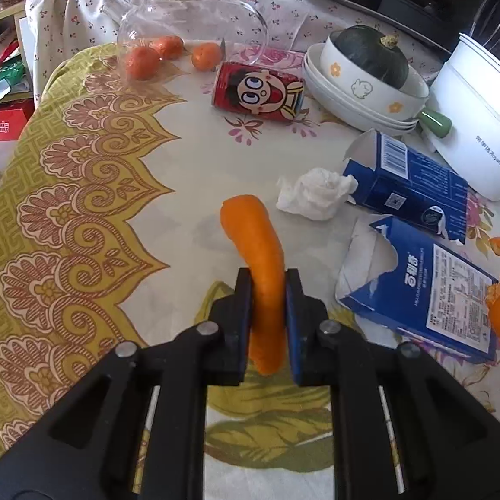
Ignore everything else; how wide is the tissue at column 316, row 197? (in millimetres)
Roughly 56 mm
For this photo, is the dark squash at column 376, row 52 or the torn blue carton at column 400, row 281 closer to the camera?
The torn blue carton
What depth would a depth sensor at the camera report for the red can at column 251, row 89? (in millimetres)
Roughly 229 mm
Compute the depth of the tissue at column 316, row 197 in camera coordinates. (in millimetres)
Roughly 194 mm
